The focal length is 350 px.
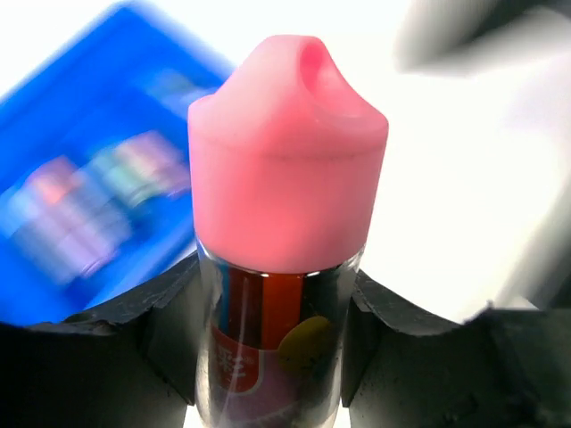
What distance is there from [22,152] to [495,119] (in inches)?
20.45

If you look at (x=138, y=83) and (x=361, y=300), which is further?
(x=138, y=83)

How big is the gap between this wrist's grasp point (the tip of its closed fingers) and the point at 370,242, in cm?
24.9

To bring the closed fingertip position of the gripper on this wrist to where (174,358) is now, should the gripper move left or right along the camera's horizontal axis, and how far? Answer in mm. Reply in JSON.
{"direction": "left", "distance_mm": 25}

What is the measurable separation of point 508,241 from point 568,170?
11.7 centimetres

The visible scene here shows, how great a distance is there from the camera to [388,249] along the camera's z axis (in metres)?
0.377

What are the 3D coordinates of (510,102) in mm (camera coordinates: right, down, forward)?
(270, -138, 416)

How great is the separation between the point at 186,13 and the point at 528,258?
1.600 feet

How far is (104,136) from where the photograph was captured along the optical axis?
0.385 meters

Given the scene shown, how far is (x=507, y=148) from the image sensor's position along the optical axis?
1.328ft

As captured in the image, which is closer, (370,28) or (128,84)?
(128,84)

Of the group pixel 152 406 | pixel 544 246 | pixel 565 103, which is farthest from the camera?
pixel 565 103

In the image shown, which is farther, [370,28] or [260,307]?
[370,28]

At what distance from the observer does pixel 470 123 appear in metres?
0.409

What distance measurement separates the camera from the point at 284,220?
2.79 inches

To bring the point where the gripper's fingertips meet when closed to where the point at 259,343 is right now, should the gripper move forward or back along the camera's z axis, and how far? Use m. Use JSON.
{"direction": "back", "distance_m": 0.059}

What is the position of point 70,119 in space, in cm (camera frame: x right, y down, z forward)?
(-23.0, -10.5, 37.0)

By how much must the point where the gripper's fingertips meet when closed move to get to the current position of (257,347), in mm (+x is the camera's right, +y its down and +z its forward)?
(-1, 17, -58)

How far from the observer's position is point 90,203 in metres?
0.356

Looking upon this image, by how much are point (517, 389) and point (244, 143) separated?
5.3cm

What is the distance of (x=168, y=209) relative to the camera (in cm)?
37.0

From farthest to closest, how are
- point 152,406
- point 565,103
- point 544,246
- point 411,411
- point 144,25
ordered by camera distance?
point 565,103
point 544,246
point 144,25
point 152,406
point 411,411

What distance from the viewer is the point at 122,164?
36.5 cm

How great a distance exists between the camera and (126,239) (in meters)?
0.360

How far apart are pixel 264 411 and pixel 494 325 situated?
0.080 m

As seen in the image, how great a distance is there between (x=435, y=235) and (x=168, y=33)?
0.341 m

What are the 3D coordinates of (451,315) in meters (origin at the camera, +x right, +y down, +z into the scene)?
(0.176, 0.103, 0.367)
